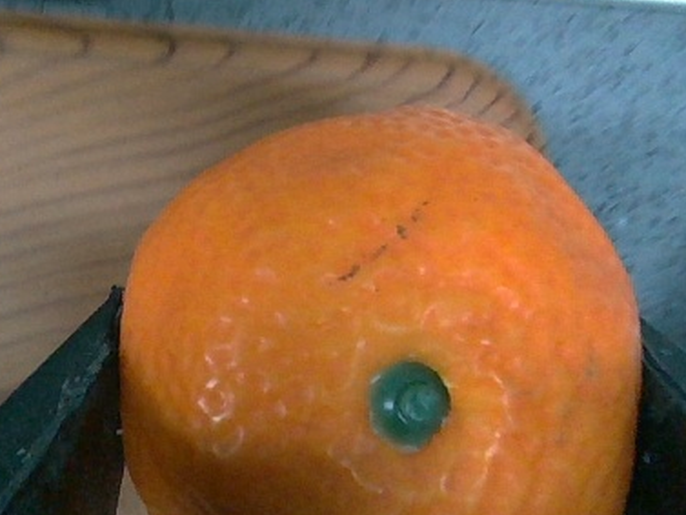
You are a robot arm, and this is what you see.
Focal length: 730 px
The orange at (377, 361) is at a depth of 7.5 cm.
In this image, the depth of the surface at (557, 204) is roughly 8.7 cm.
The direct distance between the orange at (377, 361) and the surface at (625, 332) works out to 3.1 cm.
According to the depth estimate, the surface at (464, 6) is 18.5 cm from the camera.
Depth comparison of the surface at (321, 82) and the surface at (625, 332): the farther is the surface at (321, 82).
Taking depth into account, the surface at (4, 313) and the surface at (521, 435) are 12.2 cm apart.
